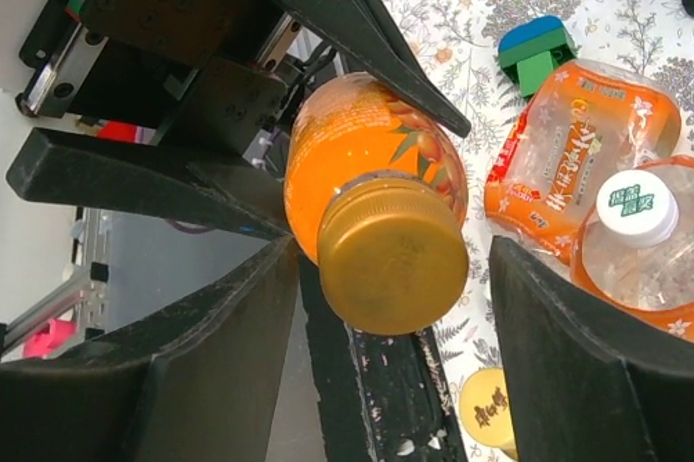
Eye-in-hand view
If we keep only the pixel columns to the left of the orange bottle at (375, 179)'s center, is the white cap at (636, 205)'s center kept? no
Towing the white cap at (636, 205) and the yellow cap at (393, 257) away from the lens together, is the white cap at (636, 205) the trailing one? no
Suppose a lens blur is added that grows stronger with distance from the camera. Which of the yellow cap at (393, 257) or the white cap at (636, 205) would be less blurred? the yellow cap
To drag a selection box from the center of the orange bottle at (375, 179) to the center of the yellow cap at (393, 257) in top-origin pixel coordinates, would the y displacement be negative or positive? positive
